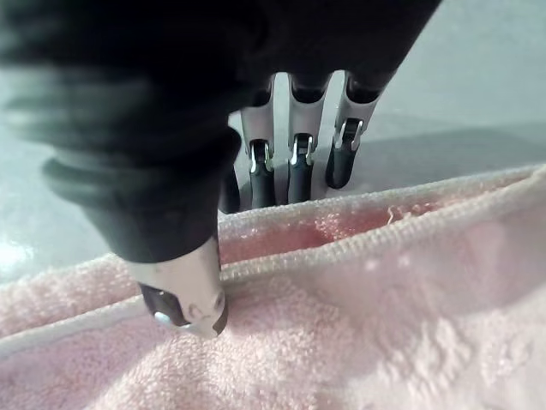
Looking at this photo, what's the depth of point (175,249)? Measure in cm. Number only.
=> 6.3
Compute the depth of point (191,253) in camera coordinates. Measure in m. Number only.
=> 0.066
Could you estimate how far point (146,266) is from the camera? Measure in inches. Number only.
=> 2.5
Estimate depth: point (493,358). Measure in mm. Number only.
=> 117
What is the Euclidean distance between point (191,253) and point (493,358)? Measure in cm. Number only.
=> 14.4
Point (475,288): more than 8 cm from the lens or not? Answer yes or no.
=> Yes.
